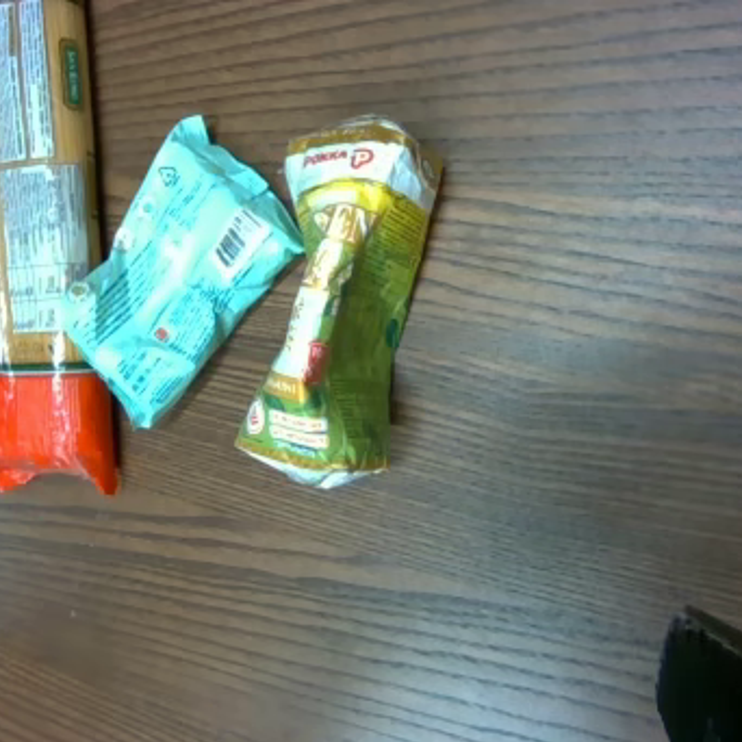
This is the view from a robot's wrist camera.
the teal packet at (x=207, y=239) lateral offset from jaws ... Left by 0.048 m
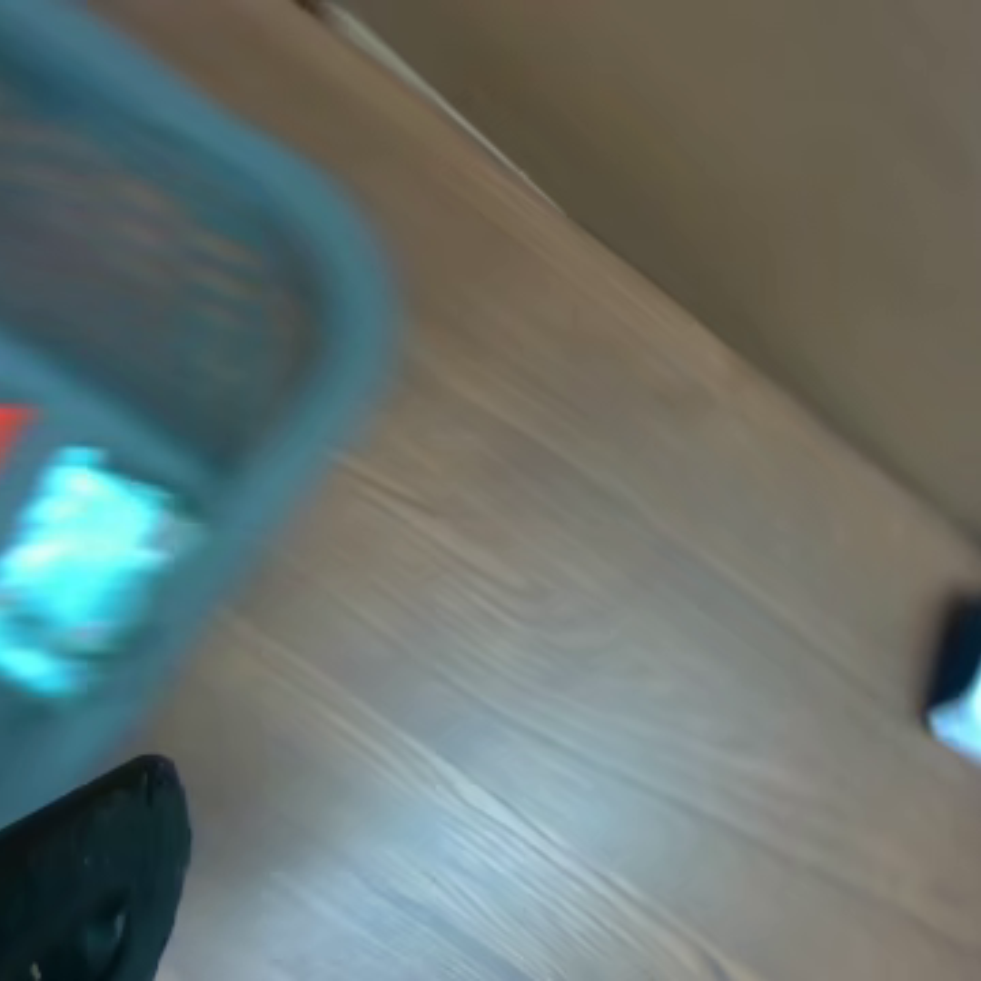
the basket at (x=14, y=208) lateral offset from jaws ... Left by 0.252 m
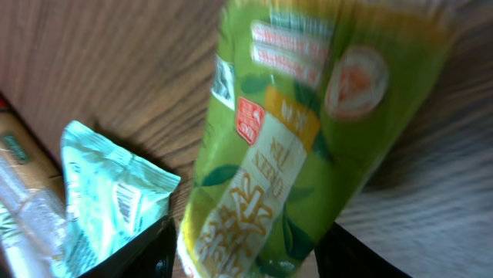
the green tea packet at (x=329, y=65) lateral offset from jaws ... Right by 0.022 m
